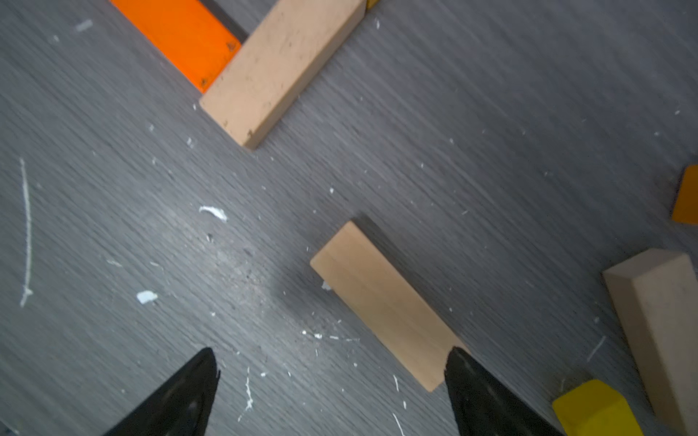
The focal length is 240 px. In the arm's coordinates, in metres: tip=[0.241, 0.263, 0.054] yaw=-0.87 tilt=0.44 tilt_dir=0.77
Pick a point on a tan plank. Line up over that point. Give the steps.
Tan plank: pixel (350, 264)
Spot straight below the gripper: (342, 313)
Error right in the image ≈ 0.005 m
Error up in the image ≈ 0.029 m
Image right, in the arm's axes = (cos(yaw), sin(yaw)) = (cos(-0.87), sin(-0.87)) = (0.645, -0.764)
Image up, in the arm's axes = (-sin(yaw), cos(yaw)) = (0.764, 0.645)
Move = error right · image right + error up · image up = 0.005 · (0.645, -0.764) + 0.029 · (0.764, 0.645) = (0.025, 0.015) m
Target = tip + move = (0.241, 0.263) + (0.025, 0.015) = (0.266, 0.278) m
Length of the move = √(0.025² + 0.015²) = 0.029 m
Lined up already (within 0.02 m)? 0.029 ≥ 0.02, so no
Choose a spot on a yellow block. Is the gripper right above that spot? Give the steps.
Yellow block: pixel (592, 411)
Spot straight below the gripper: (342, 313)
Error right in the image ≈ 0.128 m
Error up in the image ≈ -0.039 m
Image right, in the arm's axes = (cos(yaw), sin(yaw)) = (cos(-0.87), sin(-0.87)) = (0.645, -0.764)
Image up, in the arm's axes = (-sin(yaw), cos(yaw)) = (0.764, 0.645)
Move = error right · image right + error up · image up = 0.128 · (0.645, -0.764) + (-0.039) · (0.764, 0.645) = (0.053, -0.123) m
Target = tip + move = (0.241, 0.263) + (0.053, -0.123) = (0.294, 0.140) m
Length of the move = √(0.053² + (-0.123)²) = 0.134 m
Lined up (within 0.02 m)? 0.134 ≥ 0.02, so no
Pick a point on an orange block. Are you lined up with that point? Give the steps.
Orange block: pixel (180, 26)
Spot straight below the gripper: (342, 313)
Error right in the image ≈ -0.078 m
Error up in the image ≈ 0.135 m
Image right, in the arm's axes = (cos(yaw), sin(yaw)) = (cos(-0.87), sin(-0.87)) = (0.645, -0.764)
Image up, in the arm's axes = (-sin(yaw), cos(yaw)) = (0.764, 0.645)
Move = error right · image right + error up · image up = -0.078 · (0.645, -0.764) + 0.135 · (0.764, 0.645) = (0.053, 0.147) m
Target = tip + move = (0.241, 0.263) + (0.053, 0.147) = (0.294, 0.410) m
Length of the move = √(0.053² + 0.147²) = 0.156 m
Lined up (within 0.02 m)? 0.156 ≥ 0.02, so no
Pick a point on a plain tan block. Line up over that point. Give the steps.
Plain tan block: pixel (304, 29)
Spot straight below the gripper: (342, 313)
Error right in the image ≈ -0.018 m
Error up in the image ≈ 0.133 m
Image right, in the arm's axes = (cos(yaw), sin(yaw)) = (cos(-0.87), sin(-0.87)) = (0.645, -0.764)
Image up, in the arm's axes = (-sin(yaw), cos(yaw)) = (0.764, 0.645)
Move = error right · image right + error up · image up = -0.018 · (0.645, -0.764) + 0.133 · (0.764, 0.645) = (0.090, 0.100) m
Target = tip + move = (0.241, 0.263) + (0.090, 0.100) = (0.331, 0.363) m
Length of the move = √(0.090² + 0.100²) = 0.135 m
Lined up already (within 0.02 m)? 0.135 ≥ 0.02, so no
